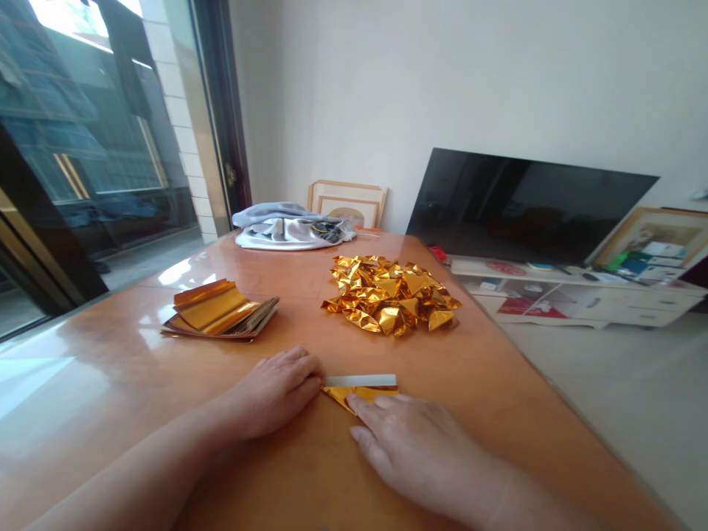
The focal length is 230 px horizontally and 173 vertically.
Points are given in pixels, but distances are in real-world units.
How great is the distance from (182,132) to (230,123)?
236mm

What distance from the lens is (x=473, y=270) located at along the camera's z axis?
1.462 metres

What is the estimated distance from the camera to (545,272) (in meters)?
1.542

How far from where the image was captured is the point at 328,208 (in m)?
1.556

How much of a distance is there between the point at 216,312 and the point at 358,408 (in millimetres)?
301

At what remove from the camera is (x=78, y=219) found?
0.894 metres

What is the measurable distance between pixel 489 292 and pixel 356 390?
1528 mm

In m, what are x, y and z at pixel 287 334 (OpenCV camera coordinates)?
(-0.118, 0.164, 0.415)

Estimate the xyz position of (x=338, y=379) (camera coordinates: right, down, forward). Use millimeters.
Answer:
(-22, 212, 323)

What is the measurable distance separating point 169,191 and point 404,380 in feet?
6.889

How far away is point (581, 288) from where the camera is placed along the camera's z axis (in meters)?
1.576

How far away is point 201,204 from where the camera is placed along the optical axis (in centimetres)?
136.4

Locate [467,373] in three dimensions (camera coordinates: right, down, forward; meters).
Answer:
(0.178, 0.226, 0.356)

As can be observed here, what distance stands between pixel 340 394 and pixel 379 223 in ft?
4.641

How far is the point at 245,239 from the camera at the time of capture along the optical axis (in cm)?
84.5

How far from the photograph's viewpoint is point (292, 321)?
1.480 ft

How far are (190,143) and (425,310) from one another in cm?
147.3

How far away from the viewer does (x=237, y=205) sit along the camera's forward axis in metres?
1.335
